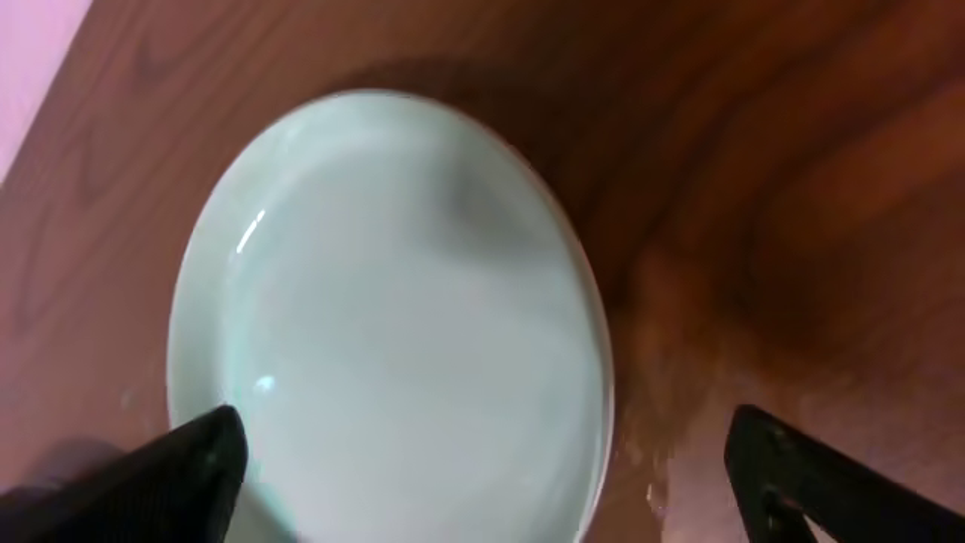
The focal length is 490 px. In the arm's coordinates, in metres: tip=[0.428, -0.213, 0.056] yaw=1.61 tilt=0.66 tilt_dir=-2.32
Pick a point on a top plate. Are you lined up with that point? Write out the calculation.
Top plate: pixel (392, 315)
Where the gripper would land if it went straight down: (567, 393)
Offset right in the picture ≈ -0.064 m
Offset up in the picture ≈ 0.020 m
Picture right, in the arm's axes = (cos(yaw), sin(yaw)) = (cos(1.61), sin(1.61)) = (-0.039, 0.999)
Picture up, in the arm's axes = (-sin(yaw), cos(yaw)) = (-0.999, -0.039)
Move = offset right × picture right + offset up × picture up = -0.064 × (-0.039, 0.999) + 0.020 × (-0.999, -0.039) = (-0.017, -0.065) m
Target = tip + move = (0.428, -0.213) + (-0.017, -0.065) = (0.411, -0.278) m
Distance to move = √((-0.017)² + (-0.065)²) = 0.067 m
Lined up (within 0.02 m)? 0.067 ≥ 0.02, so no
